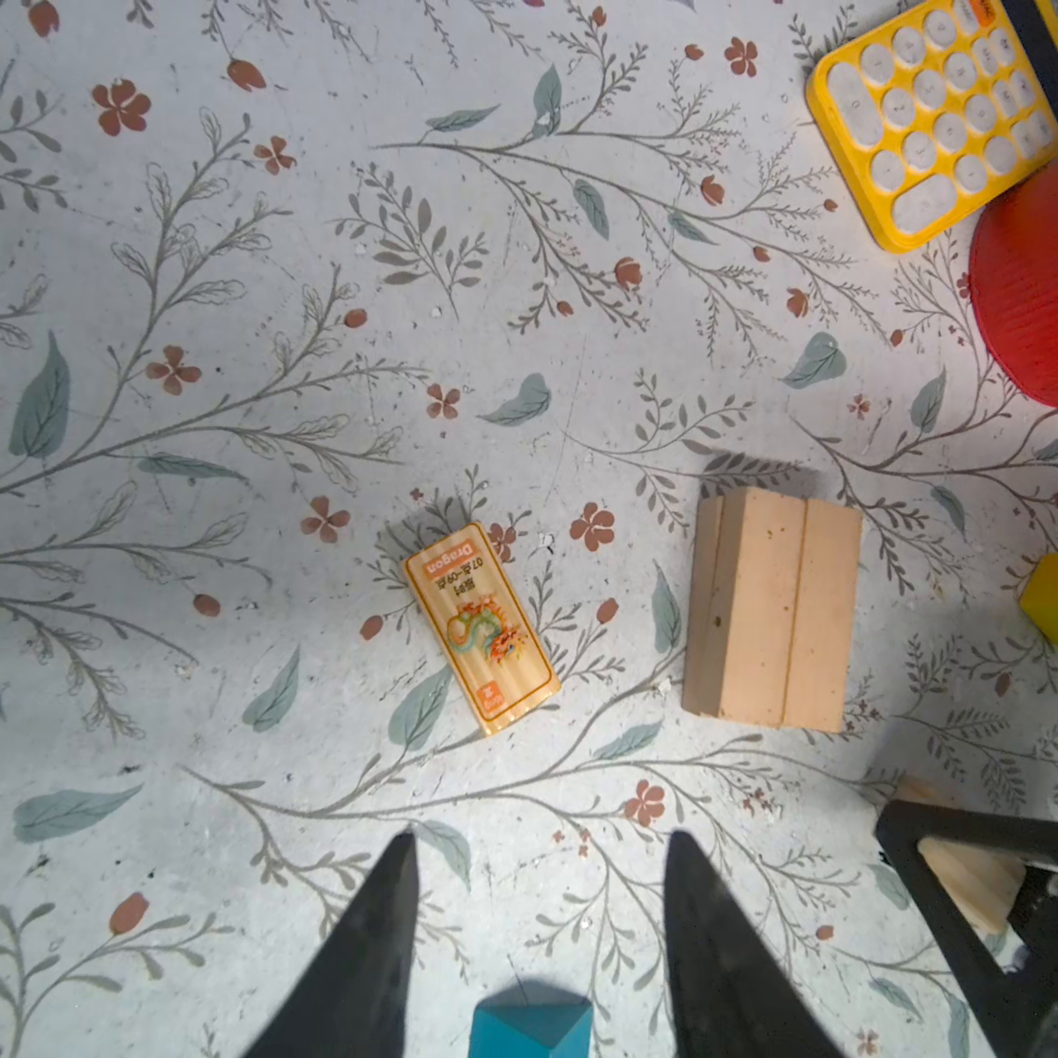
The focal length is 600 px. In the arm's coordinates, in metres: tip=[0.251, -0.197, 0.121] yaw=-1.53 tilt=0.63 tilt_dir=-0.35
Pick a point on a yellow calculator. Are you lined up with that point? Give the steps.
Yellow calculator: at (947, 100)
Going straight down, the gripper lands at: (443, 729)
Offset right in the image ≈ 0.217 m
Offset up in the image ≈ 0.245 m
Image right, in the arm's axes = (cos(yaw), sin(yaw)) = (cos(-1.53), sin(-1.53)) = (0.041, -0.999)
Image up, in the arm's axes = (-sin(yaw), cos(yaw)) = (0.999, 0.041)
Move = offset right × image right + offset up × image up = 0.217 × (0.041, -0.999) + 0.245 × (0.999, 0.041) = (0.254, -0.207) m
Target = tip + move = (0.251, -0.197) + (0.254, -0.207) = (0.505, -0.404) m
Length of the move = √(0.254² + (-0.207)²) = 0.328 m
Lined up (within 0.02 m)? 0.328 ≥ 0.02, so no
